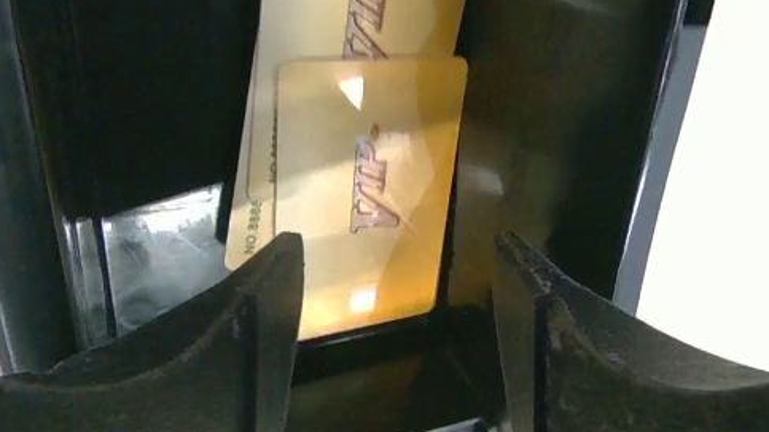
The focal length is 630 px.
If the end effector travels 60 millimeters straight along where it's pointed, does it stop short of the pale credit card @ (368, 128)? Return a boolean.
false
